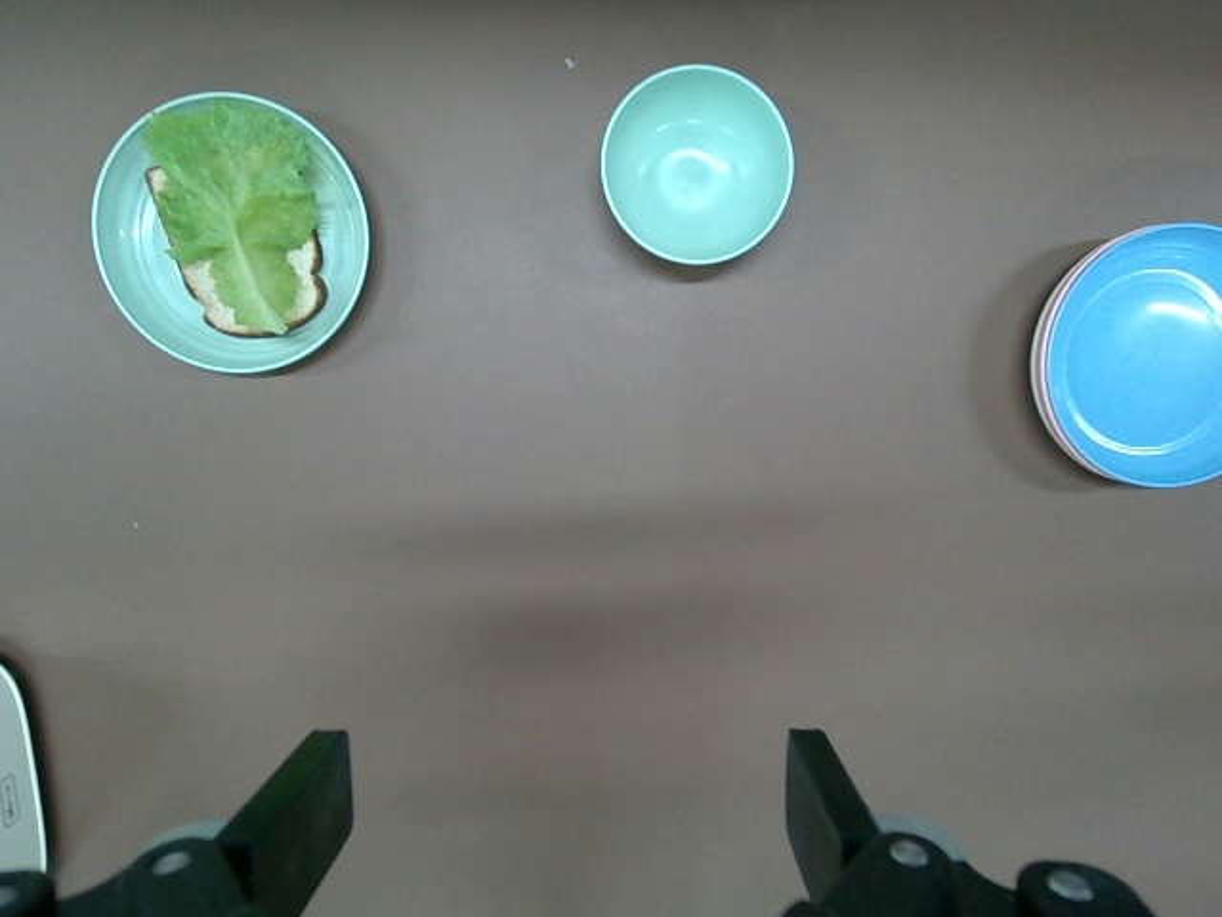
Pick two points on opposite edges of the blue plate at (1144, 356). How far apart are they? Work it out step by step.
Physical span ≈ 19.0 cm
Edges: (1125, 234), (1125, 482)
Span in pixels = 482 − 234 = 248 px
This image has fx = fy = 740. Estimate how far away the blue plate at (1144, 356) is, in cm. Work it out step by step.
Depth = focal length × physical span / span in pixels = 740 × 19.0 / 248 = 56.7 cm
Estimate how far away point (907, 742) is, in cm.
62.7
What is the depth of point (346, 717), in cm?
61.3
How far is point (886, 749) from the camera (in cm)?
62.8
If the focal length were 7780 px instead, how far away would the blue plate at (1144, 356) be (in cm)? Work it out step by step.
Depth = focal length × physical span / span in pixels = 7780 × 19.0 / 248 = 596.0 cm
